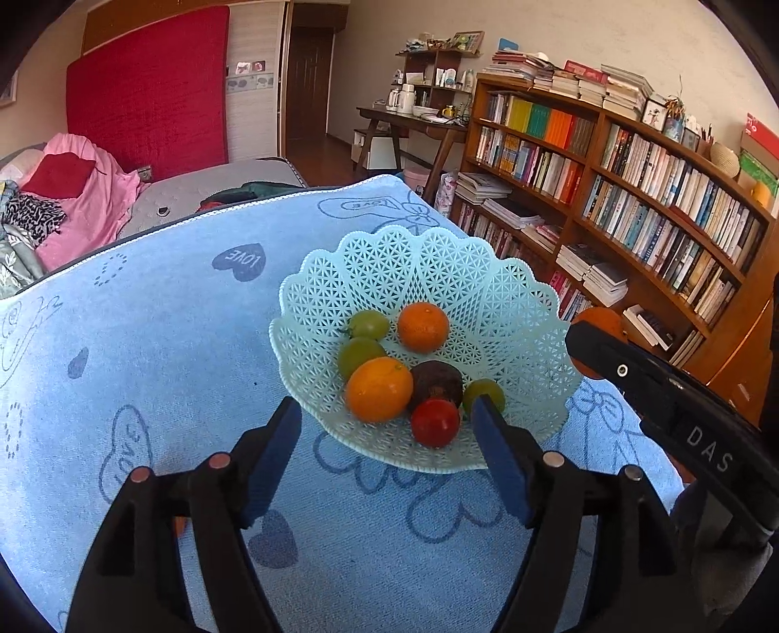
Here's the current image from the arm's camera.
Find the mandarin in the camera frame (x right, y down, z forward) and report its coordinates in cm.
Answer: (2.7, 0.3, 21.8)
